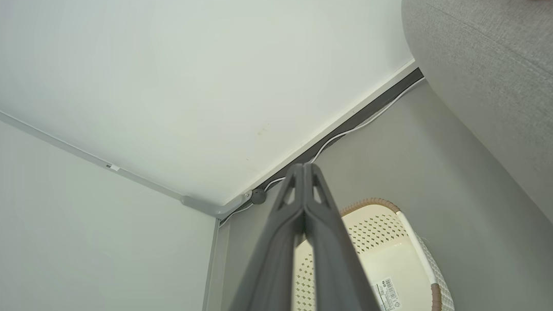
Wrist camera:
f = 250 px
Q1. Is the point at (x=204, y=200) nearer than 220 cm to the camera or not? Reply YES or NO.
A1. YES

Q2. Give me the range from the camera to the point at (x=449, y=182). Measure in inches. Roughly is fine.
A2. Approximately 17 in

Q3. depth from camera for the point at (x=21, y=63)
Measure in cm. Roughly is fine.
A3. Approximately 58 cm

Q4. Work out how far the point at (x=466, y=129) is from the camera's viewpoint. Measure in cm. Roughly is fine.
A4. Approximately 46 cm

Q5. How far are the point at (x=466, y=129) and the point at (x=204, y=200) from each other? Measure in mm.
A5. Approximately 800 mm

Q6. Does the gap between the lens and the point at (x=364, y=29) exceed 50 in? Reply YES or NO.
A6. NO

